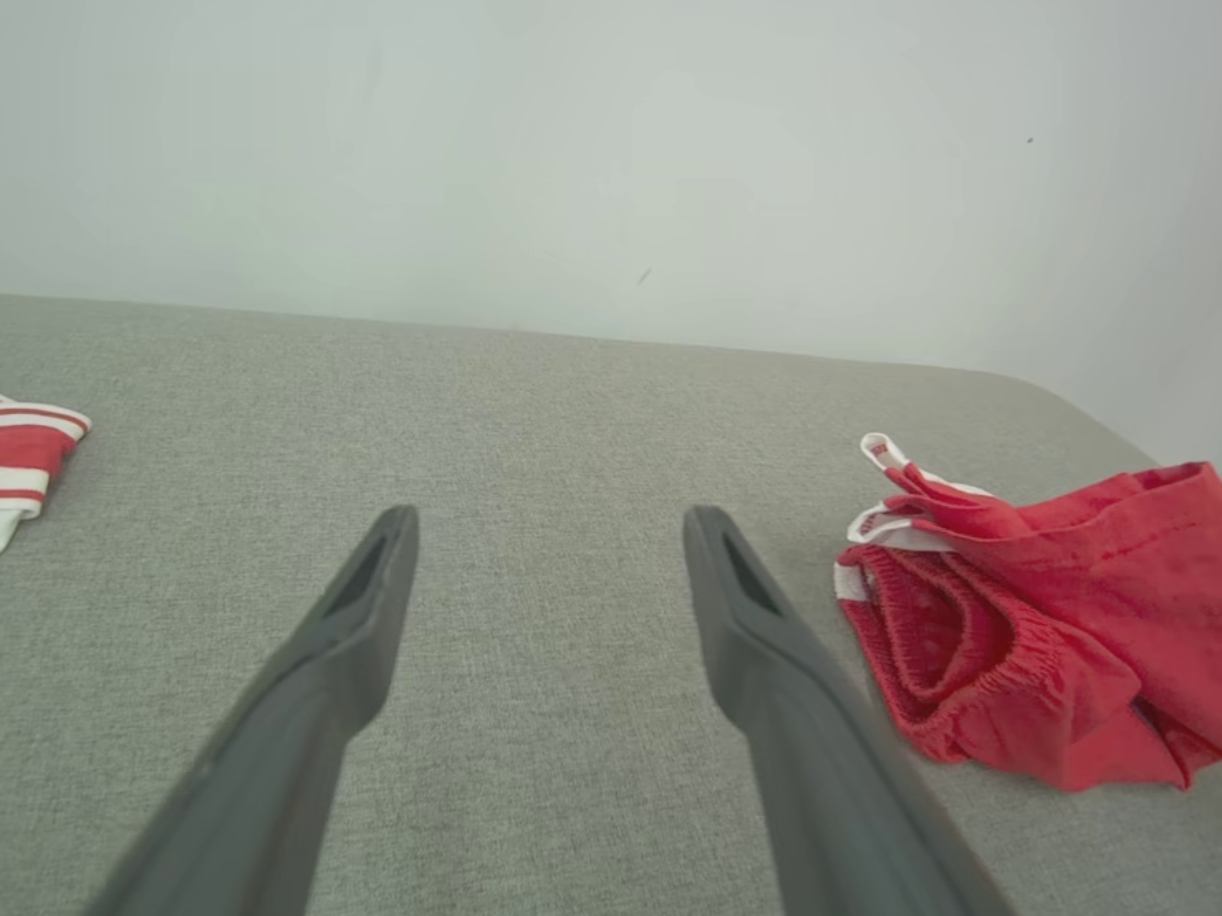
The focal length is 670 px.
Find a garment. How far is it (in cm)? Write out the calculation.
Pixel: (1066, 628)
Edges: (1039, 777), (1064, 496)
Size in pixels = √((1064 - 1039)² + (777 - 496)²) = 282 px
True size ≈ 10.0 cm
Distance from the camera = focal length · true size / size in pixels = 670 · 10.0 / 282 = 23.8 cm
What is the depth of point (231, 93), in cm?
47.4
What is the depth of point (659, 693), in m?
0.237
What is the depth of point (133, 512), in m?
0.250
